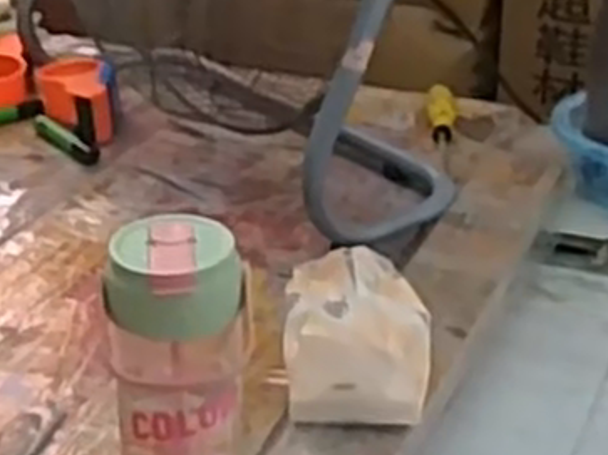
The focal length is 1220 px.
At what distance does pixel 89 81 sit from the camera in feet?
4.330

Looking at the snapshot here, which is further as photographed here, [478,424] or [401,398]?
[478,424]

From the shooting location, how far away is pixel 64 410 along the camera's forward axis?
88.0 cm

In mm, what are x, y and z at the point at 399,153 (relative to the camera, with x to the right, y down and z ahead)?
(98, -77, 1258)

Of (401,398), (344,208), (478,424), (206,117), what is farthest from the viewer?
(206,117)

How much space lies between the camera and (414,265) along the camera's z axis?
41.34 inches

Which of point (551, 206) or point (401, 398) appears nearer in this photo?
point (401, 398)

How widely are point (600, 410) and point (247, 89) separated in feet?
1.986

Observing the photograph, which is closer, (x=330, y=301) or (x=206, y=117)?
(x=330, y=301)

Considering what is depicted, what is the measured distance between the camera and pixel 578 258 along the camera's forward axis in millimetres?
1176

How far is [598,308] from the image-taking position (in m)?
1.089

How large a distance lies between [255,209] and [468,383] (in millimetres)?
311

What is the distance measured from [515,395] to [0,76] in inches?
29.07

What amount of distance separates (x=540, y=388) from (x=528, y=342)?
0.066m

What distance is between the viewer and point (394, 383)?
32.33 inches

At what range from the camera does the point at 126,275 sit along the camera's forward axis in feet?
2.303

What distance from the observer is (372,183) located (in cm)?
122.8

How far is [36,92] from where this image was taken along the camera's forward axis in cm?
141.1

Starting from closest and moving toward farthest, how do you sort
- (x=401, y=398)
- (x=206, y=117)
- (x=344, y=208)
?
(x=401, y=398), (x=344, y=208), (x=206, y=117)

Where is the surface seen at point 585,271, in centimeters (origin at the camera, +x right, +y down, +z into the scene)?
(26.1, 4.1, 114.9)

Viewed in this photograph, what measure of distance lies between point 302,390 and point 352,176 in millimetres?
432

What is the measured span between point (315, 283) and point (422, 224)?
228 mm

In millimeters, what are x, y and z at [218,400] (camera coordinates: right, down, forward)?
(-53, 106, 750)
